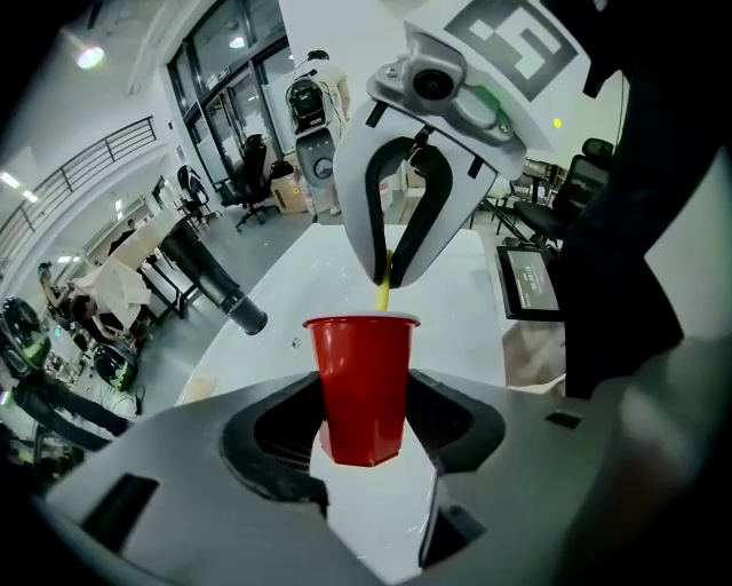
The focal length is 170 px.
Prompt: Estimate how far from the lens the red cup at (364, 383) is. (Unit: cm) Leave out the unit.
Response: 7.4

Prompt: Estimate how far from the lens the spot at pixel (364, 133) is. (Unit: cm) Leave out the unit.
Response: 7.6

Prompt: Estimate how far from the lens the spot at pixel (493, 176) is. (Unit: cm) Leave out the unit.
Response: 8.0

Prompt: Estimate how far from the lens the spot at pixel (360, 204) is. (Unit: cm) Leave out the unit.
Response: 9.5

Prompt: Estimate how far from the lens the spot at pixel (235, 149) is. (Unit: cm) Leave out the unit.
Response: 234.8

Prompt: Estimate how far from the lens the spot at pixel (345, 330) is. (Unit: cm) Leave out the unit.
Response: 7.8

